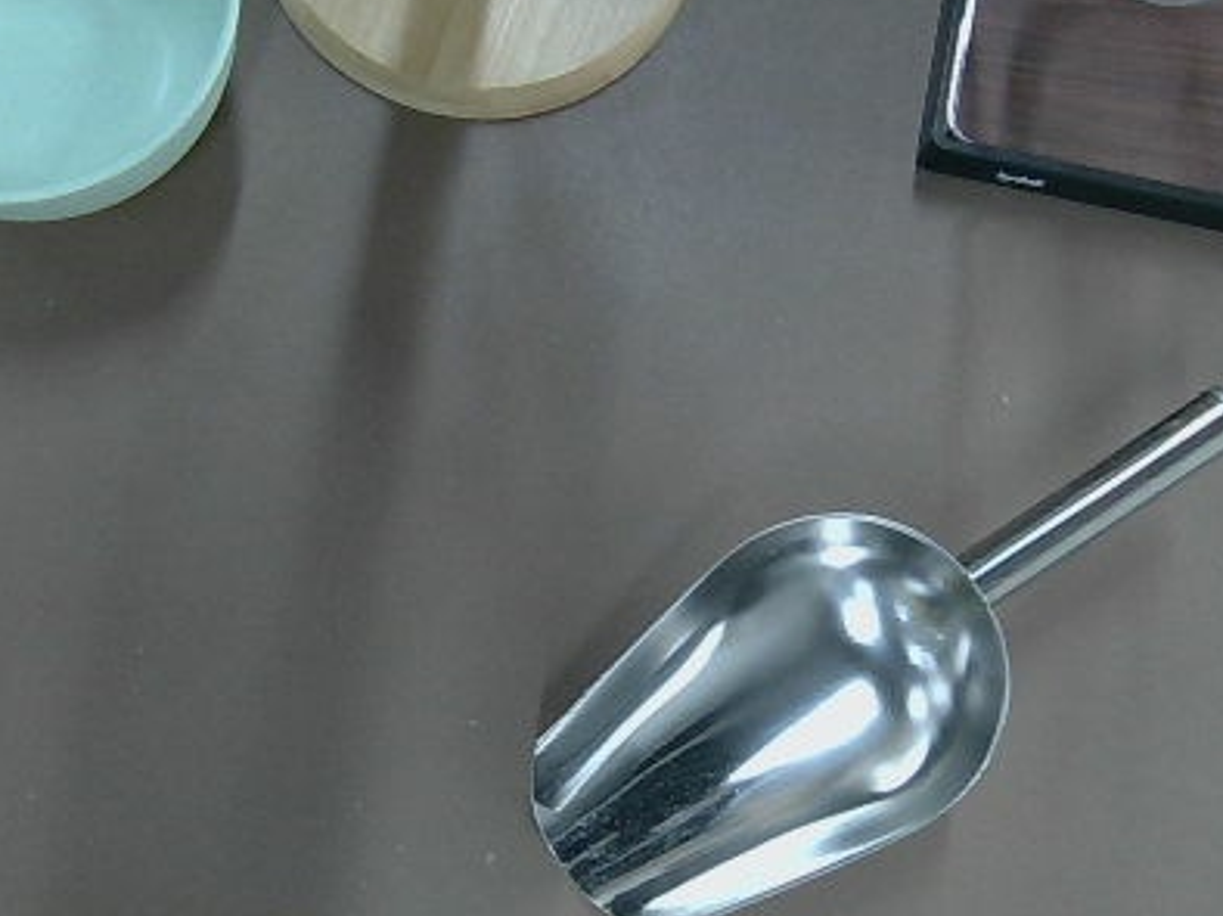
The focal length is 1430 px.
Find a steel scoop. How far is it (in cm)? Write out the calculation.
Location: (780, 721)
Opposite edges: (844, 514), (970, 788)
Size in pixels = √((970 - 844)² + (788 - 514)²) = 302 px
Real size ≈ 8.6 cm
Depth = focal length × real size / size in pixels = 1430 × 8.6 / 302 = 40.7 cm
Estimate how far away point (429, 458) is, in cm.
45.6
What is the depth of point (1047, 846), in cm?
45.0
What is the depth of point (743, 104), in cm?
47.9
